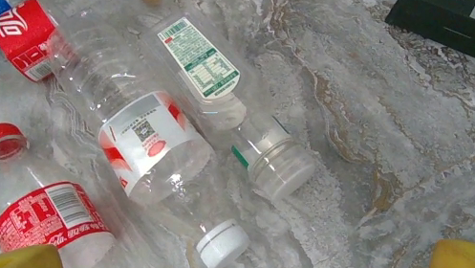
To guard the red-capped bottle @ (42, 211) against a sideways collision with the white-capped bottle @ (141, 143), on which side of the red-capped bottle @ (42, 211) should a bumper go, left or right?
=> right
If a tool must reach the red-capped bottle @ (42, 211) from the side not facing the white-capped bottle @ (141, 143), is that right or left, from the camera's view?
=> left
